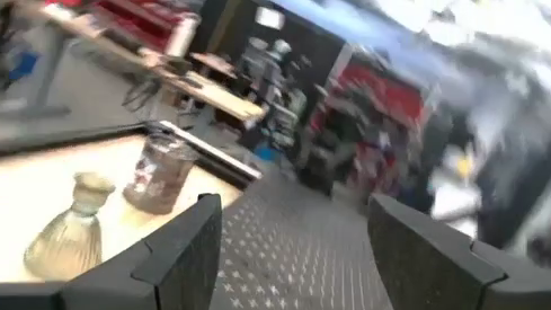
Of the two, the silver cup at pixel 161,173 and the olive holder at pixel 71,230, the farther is the silver cup.
